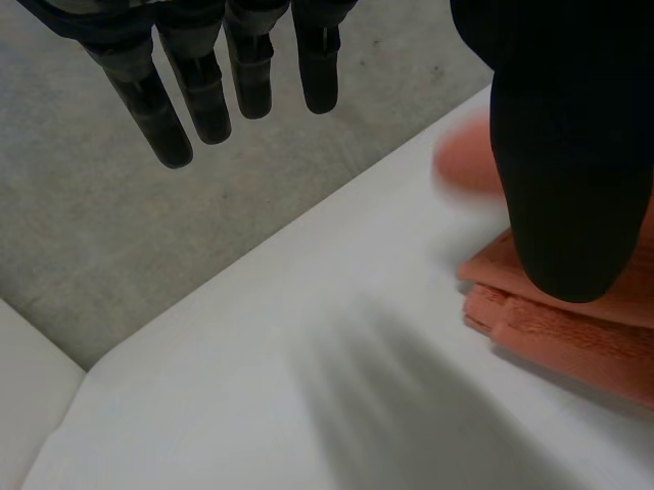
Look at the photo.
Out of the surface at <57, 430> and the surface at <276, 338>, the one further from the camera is the surface at <57, 430>.
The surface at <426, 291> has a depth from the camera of 13 in.
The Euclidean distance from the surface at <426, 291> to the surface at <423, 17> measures 21 in.
